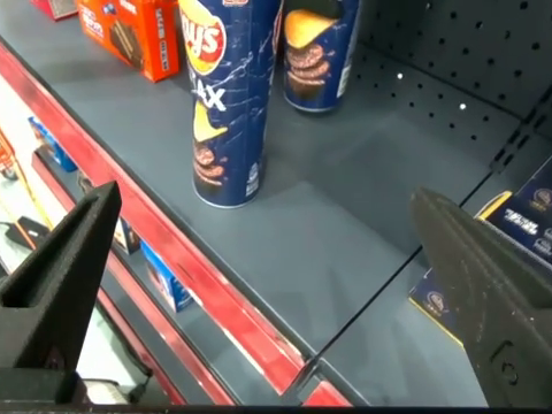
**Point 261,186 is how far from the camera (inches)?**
15

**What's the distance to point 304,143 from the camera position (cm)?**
42

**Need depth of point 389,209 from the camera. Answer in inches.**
15

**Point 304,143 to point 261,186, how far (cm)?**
8

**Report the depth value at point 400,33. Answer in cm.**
43

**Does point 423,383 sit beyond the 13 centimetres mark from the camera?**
Yes

